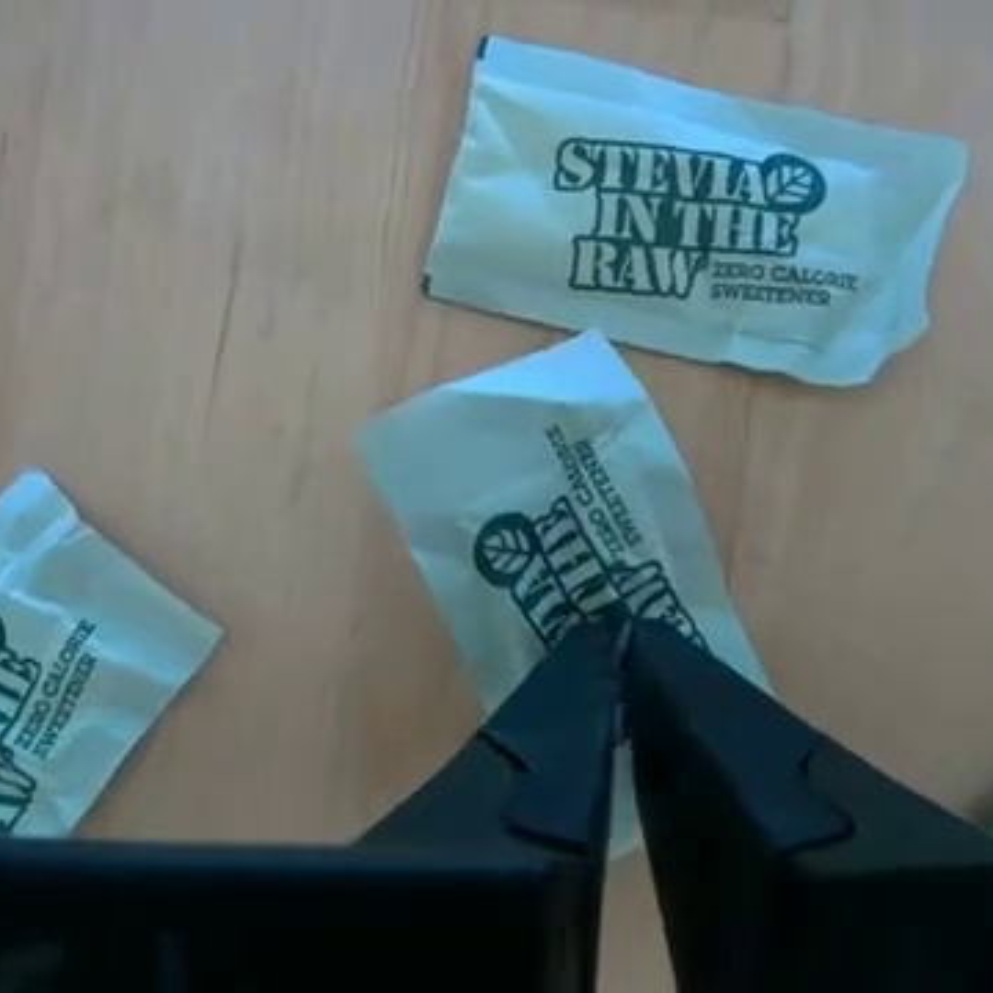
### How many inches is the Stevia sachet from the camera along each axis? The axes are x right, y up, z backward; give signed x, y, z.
(1.0, 1.4, -4.3)

